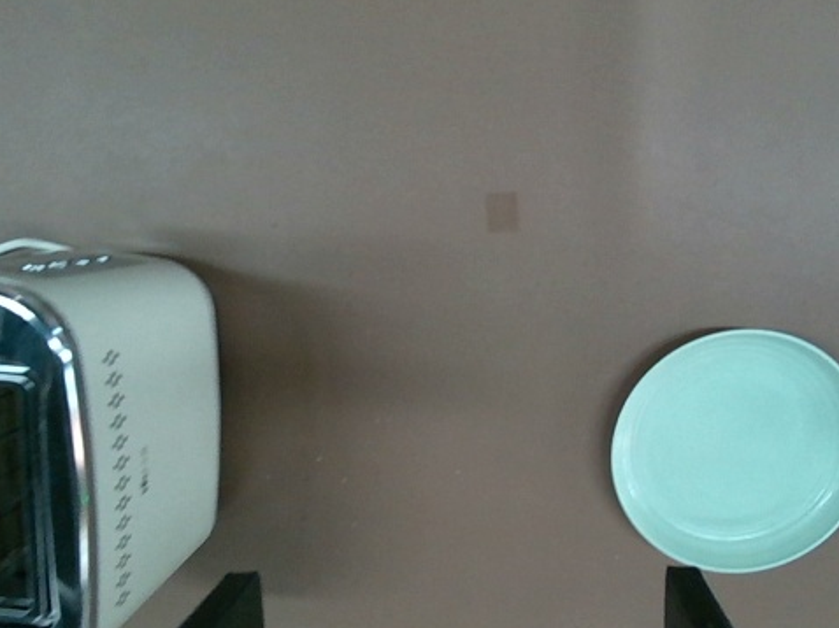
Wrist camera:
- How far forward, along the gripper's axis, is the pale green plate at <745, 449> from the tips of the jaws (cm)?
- About 37.0 cm
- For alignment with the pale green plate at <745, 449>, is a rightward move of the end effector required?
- Yes
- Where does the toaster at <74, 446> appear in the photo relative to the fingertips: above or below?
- Above
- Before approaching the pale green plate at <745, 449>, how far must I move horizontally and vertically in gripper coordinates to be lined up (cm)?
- Right: 19.5 cm, down: 6.7 cm
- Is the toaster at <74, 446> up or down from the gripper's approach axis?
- Down
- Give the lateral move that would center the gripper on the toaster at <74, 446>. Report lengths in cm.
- Left: 23.3 cm
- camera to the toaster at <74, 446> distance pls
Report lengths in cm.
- About 37.6 cm
